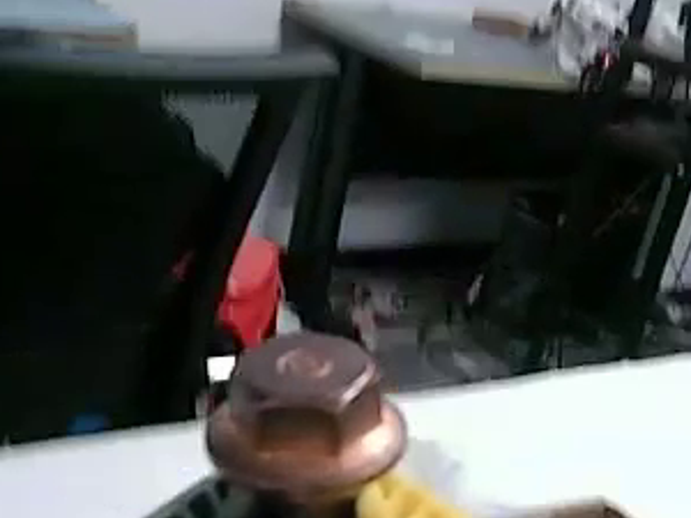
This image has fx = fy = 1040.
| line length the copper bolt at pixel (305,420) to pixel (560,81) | 2.21 meters |
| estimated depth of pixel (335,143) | 2.33 meters |
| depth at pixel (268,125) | 0.72 meters |
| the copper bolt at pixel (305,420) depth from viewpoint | 0.11 meters |
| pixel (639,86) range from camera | 2.35 meters |
